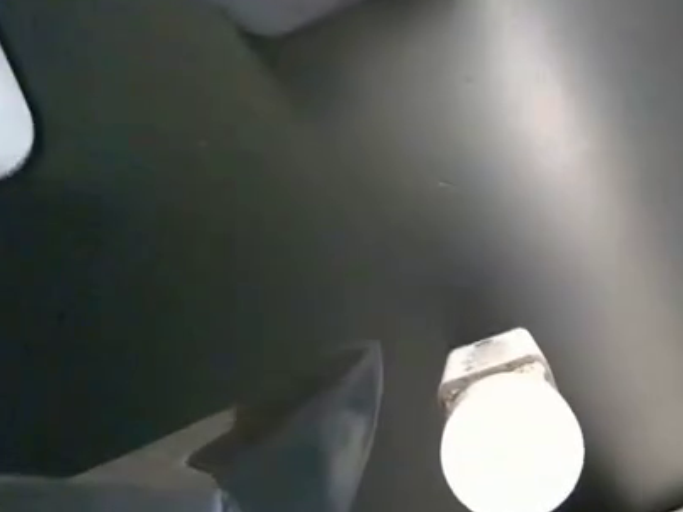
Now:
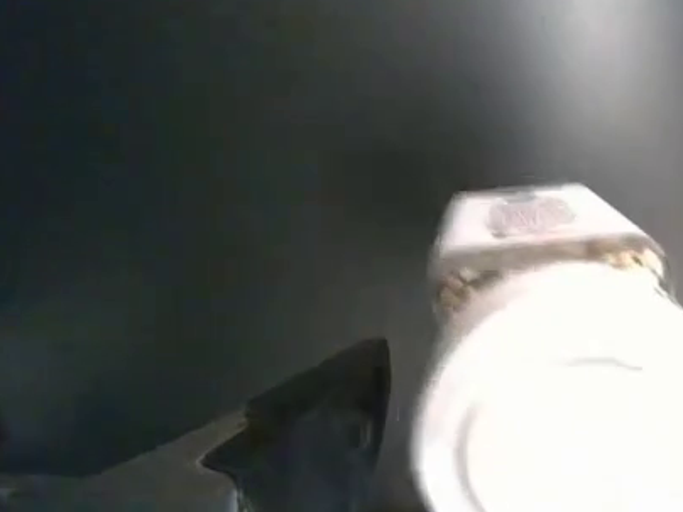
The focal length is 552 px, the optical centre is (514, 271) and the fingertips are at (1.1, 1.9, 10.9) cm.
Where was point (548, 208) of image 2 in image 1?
[495, 348]
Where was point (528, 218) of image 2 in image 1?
[483, 356]
